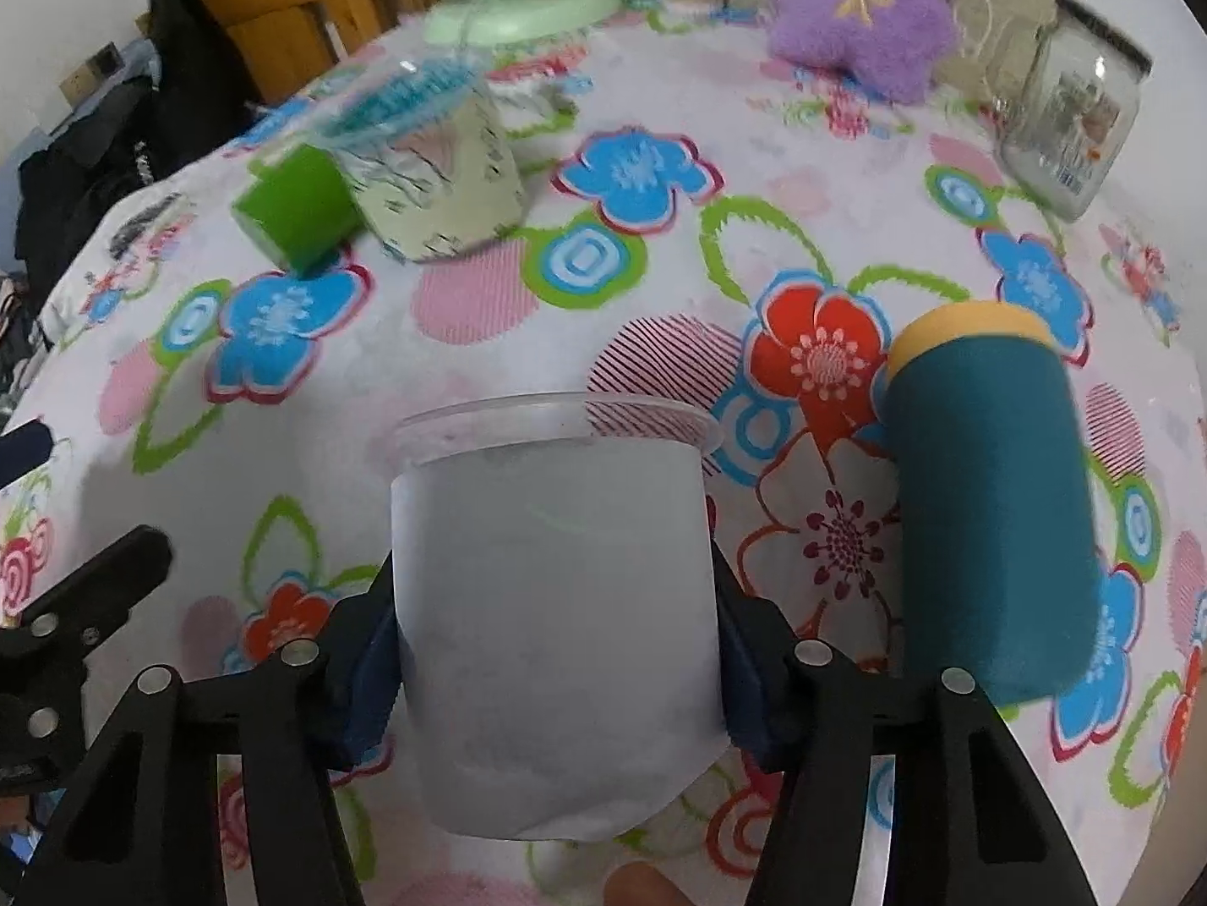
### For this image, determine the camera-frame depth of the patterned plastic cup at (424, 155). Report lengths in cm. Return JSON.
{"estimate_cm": 15.8}

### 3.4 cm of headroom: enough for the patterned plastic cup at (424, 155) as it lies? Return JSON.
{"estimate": false}

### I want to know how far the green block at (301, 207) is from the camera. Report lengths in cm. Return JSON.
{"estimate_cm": 19.0}

